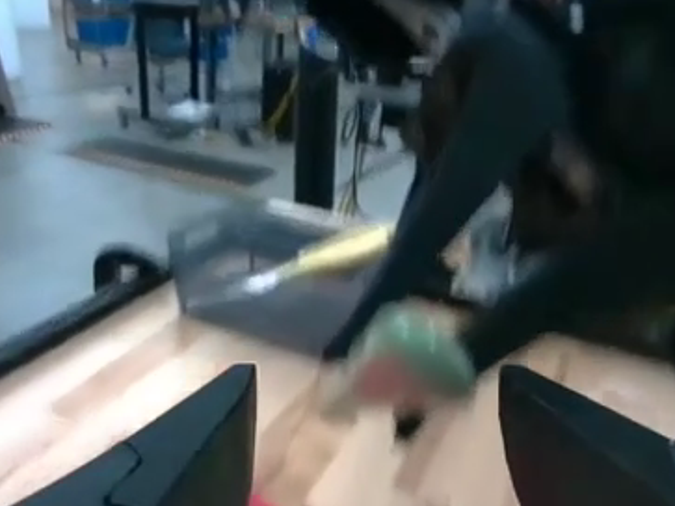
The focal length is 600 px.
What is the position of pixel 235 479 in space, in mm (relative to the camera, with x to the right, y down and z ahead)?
(-15, 33, 86)

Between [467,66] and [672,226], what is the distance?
0.181 feet

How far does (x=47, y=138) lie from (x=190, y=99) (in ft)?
4.25

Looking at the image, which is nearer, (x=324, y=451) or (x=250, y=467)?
(x=250, y=467)

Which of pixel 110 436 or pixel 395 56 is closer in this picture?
pixel 395 56

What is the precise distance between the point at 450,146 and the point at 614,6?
4.7 centimetres

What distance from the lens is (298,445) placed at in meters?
0.44

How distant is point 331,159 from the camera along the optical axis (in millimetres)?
2111

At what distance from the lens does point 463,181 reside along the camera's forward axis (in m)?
0.14

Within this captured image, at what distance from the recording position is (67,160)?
13.055 ft

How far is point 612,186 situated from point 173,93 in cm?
560.9

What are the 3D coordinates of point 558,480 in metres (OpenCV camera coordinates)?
(0.031, 0.032, 0.083)

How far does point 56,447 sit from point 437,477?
0.27 metres

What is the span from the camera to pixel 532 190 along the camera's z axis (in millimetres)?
164

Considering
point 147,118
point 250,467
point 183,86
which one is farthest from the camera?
point 183,86

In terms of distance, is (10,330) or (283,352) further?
(10,330)

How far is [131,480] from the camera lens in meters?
0.06

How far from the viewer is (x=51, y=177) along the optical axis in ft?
11.96

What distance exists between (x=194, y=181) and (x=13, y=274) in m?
1.47

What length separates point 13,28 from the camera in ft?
17.88

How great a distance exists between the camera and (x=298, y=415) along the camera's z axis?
468 millimetres

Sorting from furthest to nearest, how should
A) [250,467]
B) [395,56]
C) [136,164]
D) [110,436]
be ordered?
[136,164] → [110,436] → [395,56] → [250,467]

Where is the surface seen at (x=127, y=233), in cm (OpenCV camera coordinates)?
(-104.6, -9.5, 298.3)
